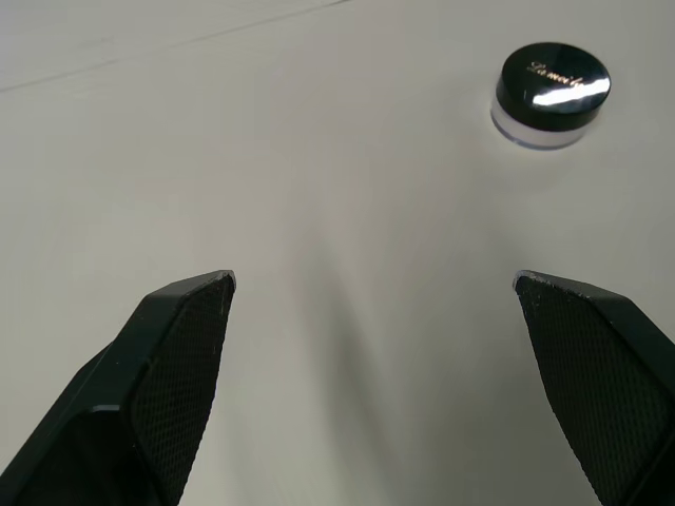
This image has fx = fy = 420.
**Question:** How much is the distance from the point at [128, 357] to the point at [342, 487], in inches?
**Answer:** Around 5.1 inches, point to point.

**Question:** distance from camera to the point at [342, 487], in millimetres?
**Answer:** Around 159 millimetres.

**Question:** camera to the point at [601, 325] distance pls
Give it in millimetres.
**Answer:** Around 69 millimetres.

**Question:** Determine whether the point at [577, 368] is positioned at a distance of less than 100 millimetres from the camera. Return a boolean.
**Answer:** True

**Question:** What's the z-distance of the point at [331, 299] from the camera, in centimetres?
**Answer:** Estimated at 20.0 centimetres.

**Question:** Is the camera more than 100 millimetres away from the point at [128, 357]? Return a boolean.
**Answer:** False

